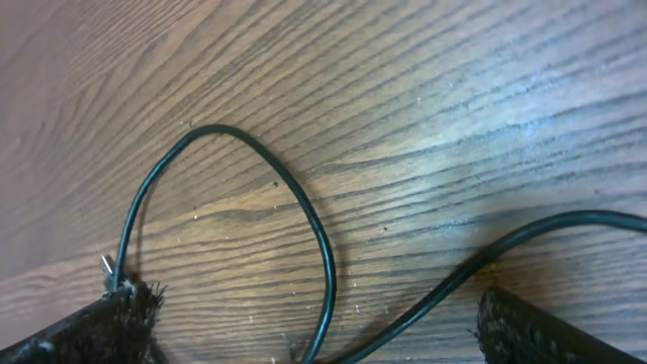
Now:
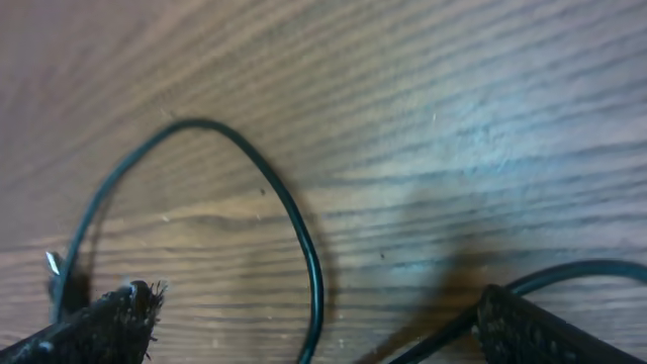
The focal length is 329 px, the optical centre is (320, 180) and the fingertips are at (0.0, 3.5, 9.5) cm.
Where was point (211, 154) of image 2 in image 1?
[227, 155]
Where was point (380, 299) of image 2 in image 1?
[387, 266]
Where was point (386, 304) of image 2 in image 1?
[393, 270]
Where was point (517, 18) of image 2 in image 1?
out of view
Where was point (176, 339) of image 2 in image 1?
[217, 319]
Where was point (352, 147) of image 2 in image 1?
[349, 134]
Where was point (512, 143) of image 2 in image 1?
[490, 114]
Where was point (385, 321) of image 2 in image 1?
[393, 284]
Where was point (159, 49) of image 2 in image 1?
[170, 65]
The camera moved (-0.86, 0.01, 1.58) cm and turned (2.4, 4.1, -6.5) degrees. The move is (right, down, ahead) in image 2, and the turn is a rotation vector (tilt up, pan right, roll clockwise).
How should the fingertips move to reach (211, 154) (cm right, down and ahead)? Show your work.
Same point in image 1: (227, 155)
Lens distortion: small
Without the rotation = (227, 155) rotated by (-2.4, -4.1, 6.5) degrees = (204, 156)
Parallax in x = 204 − 211 = -7 px, too small to triangulate
Depth by eye ≈ 16.1 cm
Right of the camera = (x − centre x) × depth ÷ focal length = (211 − 320) × 16.1 ÷ 329 = -5.3 cm
Down from the camera = (y − centre y) × depth ÷ focal length = (154 − 180) × 16.1 ÷ 329 = -1.3 cm
From the fingertips = (right, down, depth) − fingertips = (-5.3, -1.3, 16.1) − (0.0, 3.5, 9.5) = (-5.3, -4.8, 6.6) cm
Between the fingers? no
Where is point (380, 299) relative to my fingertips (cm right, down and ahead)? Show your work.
Same point in image 1: (387, 266)
Lens distortion: small
Without the rotation = (387, 266) rotated by (-2.4, -4.1, 6.5) degrees = (353, 286)
Parallax in x = 353 − 380 = -27 px
Pixels from centre = 353 − 320 = 33 px
Depth = (focal length × move right − pixels from centre × move ahead) ÷ parallax = (329 × (-0.86) − 33 × 1.58) ÷ (-27) = (-282.94 − 52.14) ÷ (-27) = -335.08 ÷ (-27) = 12.4 cm
Right of the camera = (x − centre x) × depth ÷ focal length = (380 − 320) × 12.4 ÷ 329 = 2.3 cm
Down from the camera = (y − centre y) × depth ÷ focal length = (299 − 180) × 12.4 ÷ 329 = 4.5 cm
From the fingertips = (right, down, depth) − fingertips = (2.3, 4.5, 12.4) − (0.0, 3.5, 9.5) = (2.3, 1.0, 2.9) cm
Between the fingers? no
